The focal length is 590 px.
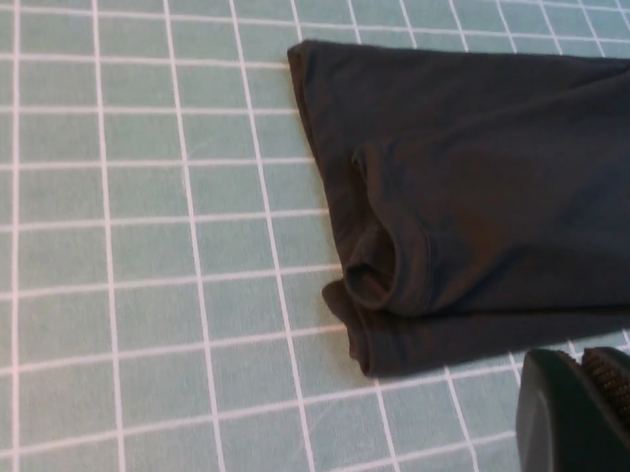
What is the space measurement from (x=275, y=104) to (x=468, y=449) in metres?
0.26

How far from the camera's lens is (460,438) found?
1.126ft

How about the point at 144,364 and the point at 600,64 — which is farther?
the point at 600,64

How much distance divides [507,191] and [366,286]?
0.14 metres

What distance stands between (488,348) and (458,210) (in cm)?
9.5

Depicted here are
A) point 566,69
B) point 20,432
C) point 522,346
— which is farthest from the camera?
point 566,69

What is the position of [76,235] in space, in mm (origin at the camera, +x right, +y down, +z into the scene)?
(-137, 0, 350)

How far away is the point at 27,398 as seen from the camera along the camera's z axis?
309 mm

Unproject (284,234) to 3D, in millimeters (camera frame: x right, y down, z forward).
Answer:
(-19, -1, 377)

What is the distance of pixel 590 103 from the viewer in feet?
1.58

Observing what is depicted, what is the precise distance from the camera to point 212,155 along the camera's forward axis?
15.39 inches

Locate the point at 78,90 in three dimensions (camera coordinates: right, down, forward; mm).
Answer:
(-151, -94, 391)

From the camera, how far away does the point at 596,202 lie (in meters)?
0.44

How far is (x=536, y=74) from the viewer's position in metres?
0.48

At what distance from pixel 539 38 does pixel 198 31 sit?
291mm

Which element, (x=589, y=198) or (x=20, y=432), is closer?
(x=20, y=432)

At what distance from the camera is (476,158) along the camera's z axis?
16.79 inches

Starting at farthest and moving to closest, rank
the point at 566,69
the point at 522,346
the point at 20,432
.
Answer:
the point at 566,69 → the point at 522,346 → the point at 20,432

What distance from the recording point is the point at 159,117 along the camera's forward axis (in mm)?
395

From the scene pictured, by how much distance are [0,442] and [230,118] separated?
0.760 ft

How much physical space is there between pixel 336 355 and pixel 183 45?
0.794 feet

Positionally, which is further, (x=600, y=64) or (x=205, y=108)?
(x=600, y=64)

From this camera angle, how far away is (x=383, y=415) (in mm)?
340
